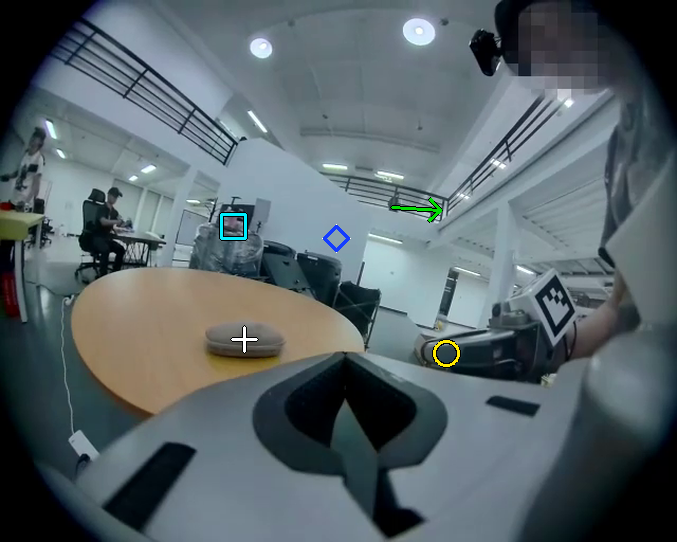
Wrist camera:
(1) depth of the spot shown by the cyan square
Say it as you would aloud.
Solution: One hundred thirty-seven centimetres.
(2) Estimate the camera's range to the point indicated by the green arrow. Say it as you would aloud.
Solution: Three hundred ninety-two centimetres.
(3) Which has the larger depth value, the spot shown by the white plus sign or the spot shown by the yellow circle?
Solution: The spot shown by the white plus sign.
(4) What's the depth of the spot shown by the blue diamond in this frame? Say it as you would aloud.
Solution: Two hundred sixty-eight centimetres.
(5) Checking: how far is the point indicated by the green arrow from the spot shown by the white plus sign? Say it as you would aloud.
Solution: Five hundred nine centimetres.
